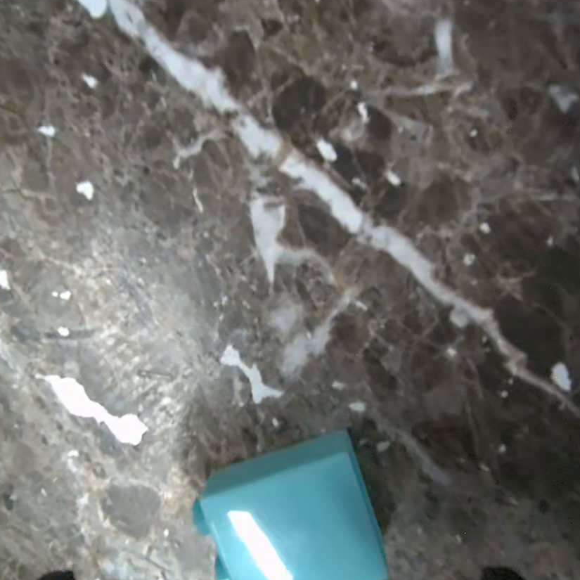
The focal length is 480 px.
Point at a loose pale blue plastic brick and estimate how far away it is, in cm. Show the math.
Position in the image: (292, 521)
Opposite edges: (216, 552), (371, 503)
Apparent size = √((371 − 216)² + (552 − 503)²) = 163 px
True size ≈ 3.9 cm
Depth = focal length × true size ÷ apparent size = 480 × 3.9 ÷ 163 = 11.5 cm
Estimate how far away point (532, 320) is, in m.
0.115
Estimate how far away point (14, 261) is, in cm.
12.8
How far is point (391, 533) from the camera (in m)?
0.128
